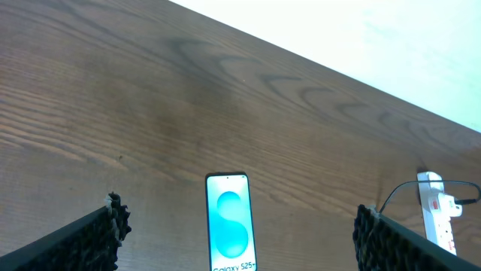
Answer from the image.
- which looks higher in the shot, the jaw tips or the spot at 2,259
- The jaw tips are higher in the shot.
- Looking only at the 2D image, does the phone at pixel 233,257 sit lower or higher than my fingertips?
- The phone at pixel 233,257 is lower in the 2D image.
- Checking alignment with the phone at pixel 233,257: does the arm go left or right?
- From what I can see, left.
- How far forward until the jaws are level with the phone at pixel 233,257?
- About 18.7 cm along the axis.
